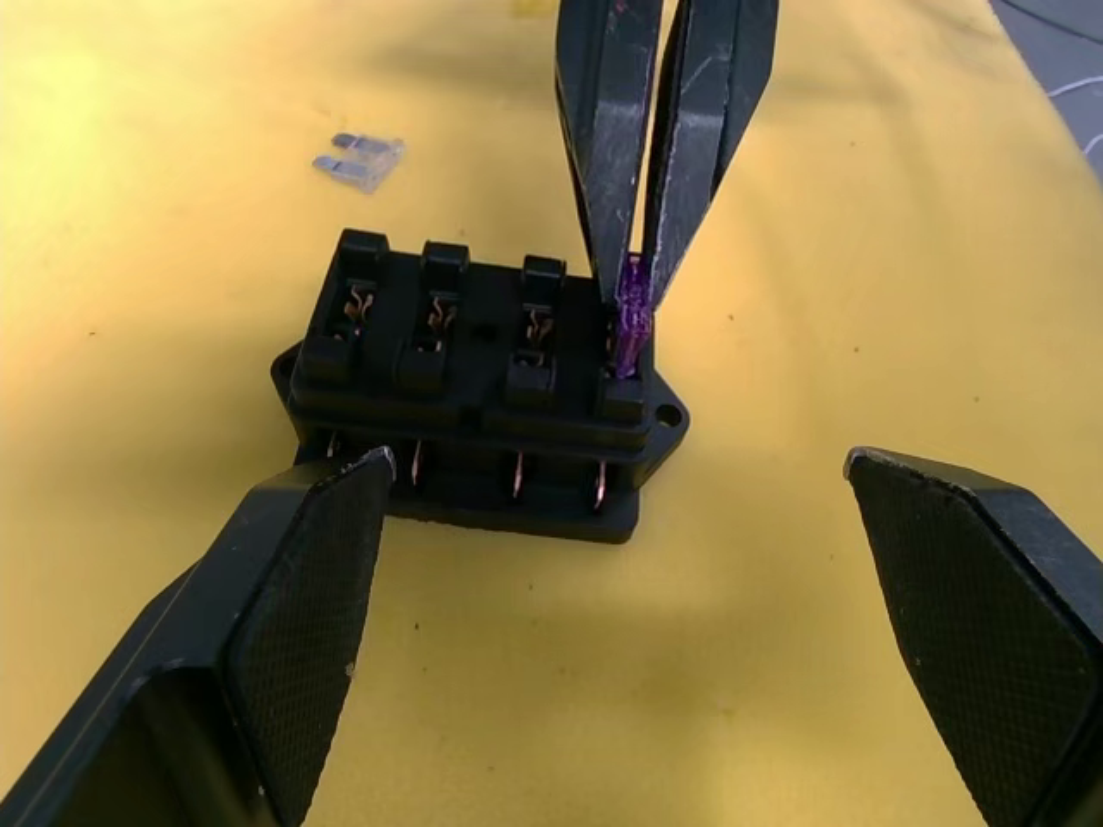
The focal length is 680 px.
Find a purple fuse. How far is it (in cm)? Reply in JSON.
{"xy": [633, 317], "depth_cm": 11.3}
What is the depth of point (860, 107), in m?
0.220
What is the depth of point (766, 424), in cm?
15.1
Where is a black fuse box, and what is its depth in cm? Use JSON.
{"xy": [485, 388], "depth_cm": 11.6}
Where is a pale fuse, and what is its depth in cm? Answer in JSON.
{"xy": [359, 159], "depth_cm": 18.0}
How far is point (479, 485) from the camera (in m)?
0.127
